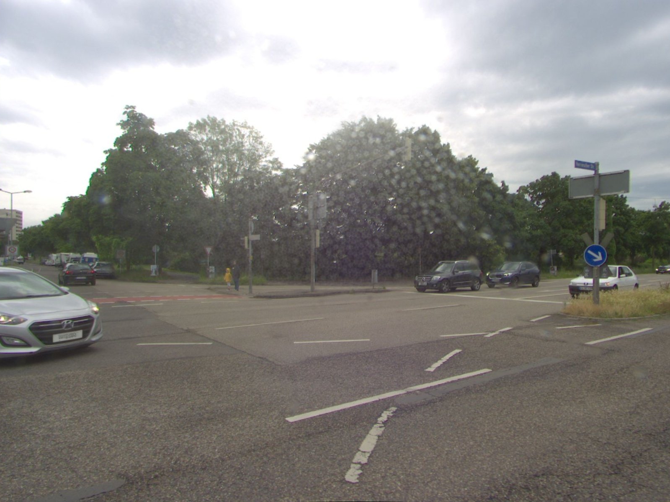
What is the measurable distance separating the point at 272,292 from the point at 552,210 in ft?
142

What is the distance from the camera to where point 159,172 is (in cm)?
3664

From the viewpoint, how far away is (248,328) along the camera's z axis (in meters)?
9.62

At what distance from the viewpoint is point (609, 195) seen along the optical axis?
11.0m

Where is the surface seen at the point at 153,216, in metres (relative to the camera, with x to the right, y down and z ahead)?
(-15.09, -2.73, 35.17)

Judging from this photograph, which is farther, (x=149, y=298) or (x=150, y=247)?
(x=150, y=247)

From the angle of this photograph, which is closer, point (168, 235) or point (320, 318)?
point (320, 318)

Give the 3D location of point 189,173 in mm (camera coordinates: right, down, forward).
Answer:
(-12908, -6646, 37543)

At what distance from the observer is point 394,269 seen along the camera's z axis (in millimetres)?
38744

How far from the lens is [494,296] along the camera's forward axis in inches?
747

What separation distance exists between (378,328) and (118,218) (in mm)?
37986

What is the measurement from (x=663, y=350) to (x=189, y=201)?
35999 millimetres

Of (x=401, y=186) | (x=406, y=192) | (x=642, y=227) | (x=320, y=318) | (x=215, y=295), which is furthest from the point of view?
(x=642, y=227)

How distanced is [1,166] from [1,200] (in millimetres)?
1525

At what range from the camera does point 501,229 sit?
39.7 metres

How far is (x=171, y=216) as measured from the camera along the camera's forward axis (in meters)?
34.8

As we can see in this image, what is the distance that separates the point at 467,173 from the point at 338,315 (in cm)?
3372

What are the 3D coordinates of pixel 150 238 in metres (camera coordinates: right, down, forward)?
(-16.89, -1.07, 38.73)

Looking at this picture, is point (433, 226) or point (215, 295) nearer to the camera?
point (215, 295)

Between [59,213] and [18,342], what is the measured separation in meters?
70.0

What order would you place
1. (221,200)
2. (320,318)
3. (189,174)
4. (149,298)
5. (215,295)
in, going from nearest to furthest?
(320,318) → (149,298) → (215,295) → (189,174) → (221,200)

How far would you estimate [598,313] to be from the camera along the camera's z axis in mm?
10706

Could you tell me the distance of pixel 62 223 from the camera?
206 feet
